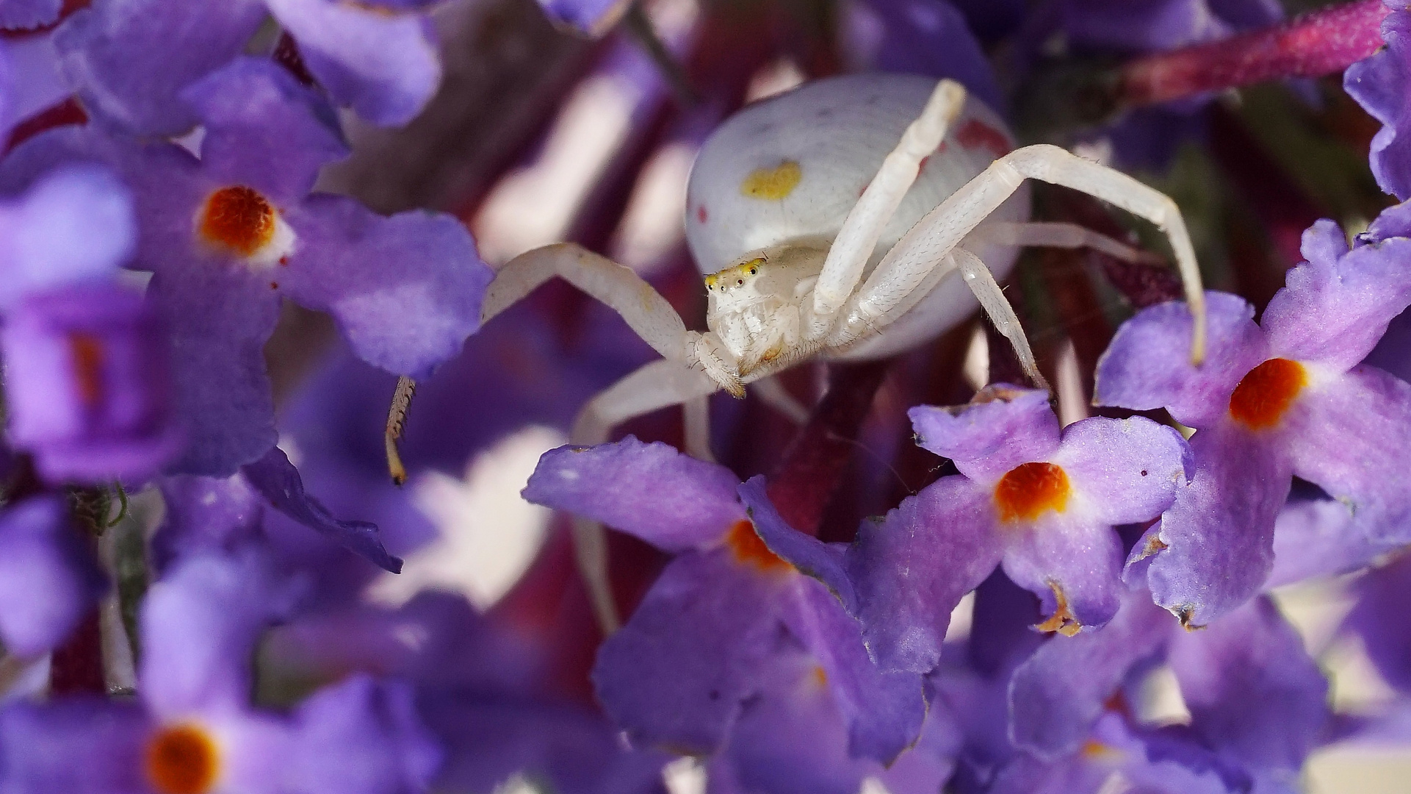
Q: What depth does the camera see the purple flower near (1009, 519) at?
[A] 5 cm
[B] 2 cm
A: [A] 5 cm
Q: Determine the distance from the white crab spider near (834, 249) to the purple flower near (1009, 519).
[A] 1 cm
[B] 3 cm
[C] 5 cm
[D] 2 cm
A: [A] 1 cm
